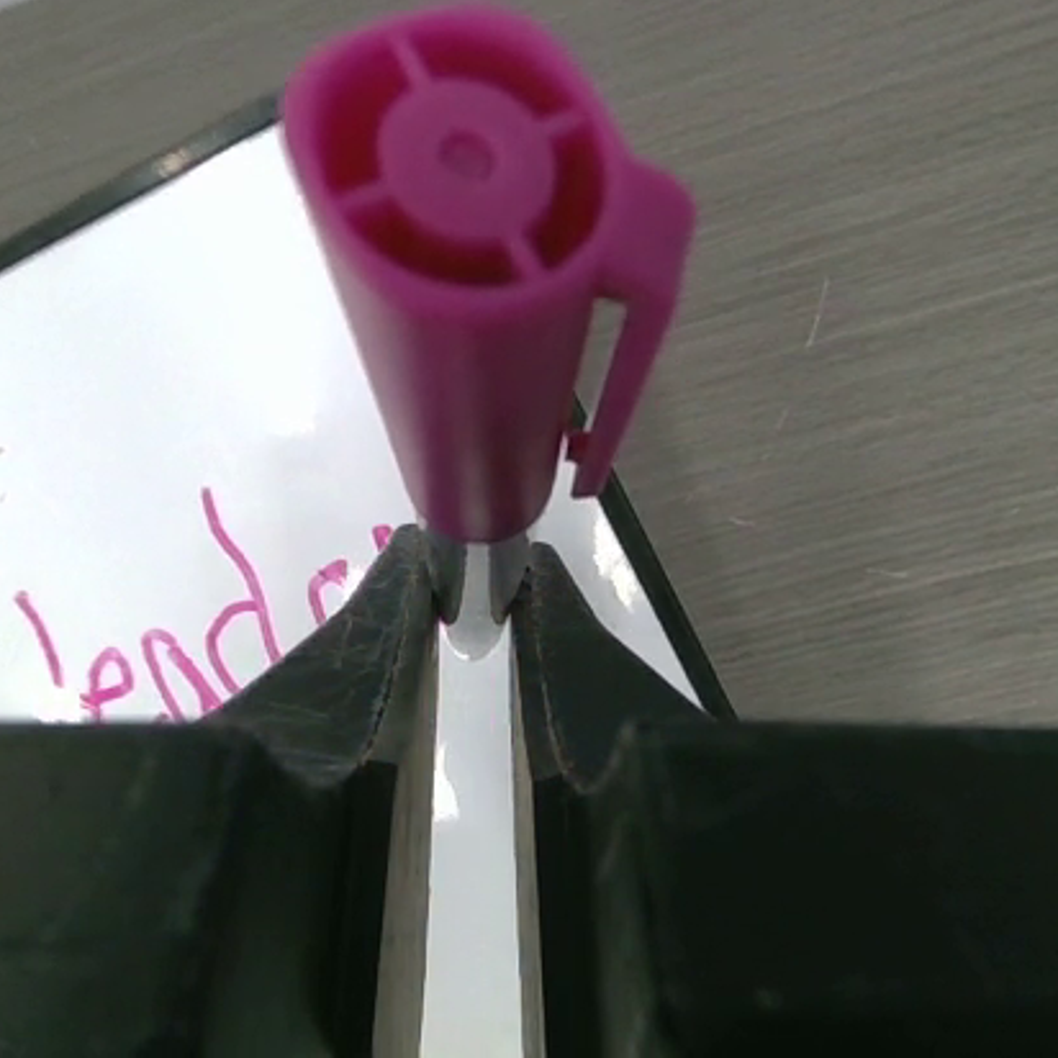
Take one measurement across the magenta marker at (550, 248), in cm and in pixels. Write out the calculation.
Physical span: about 2.4 cm
Endpoints: (349, 320), (688, 200)
Span in pixels = sqrt((688 - 349)^2 + (320 - 200)^2) = 360 px
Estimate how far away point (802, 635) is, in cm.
31.2
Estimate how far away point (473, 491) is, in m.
0.087
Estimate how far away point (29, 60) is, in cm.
52.1
